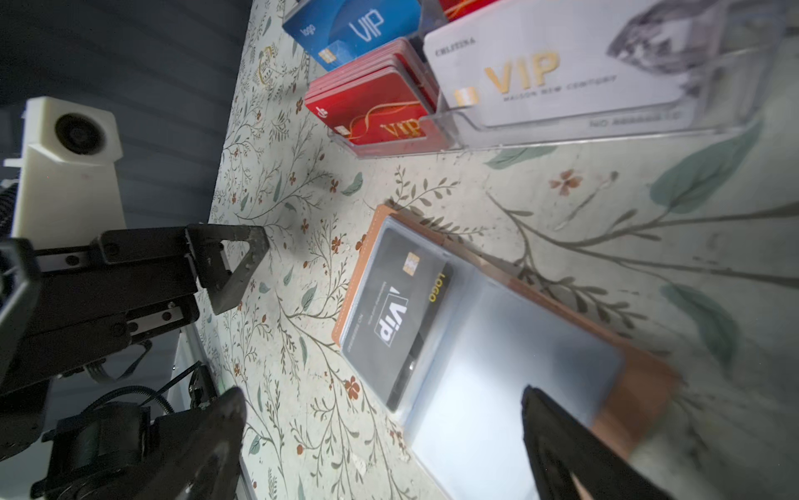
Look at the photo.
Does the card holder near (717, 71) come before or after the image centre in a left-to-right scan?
after

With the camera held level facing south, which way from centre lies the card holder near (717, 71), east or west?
west

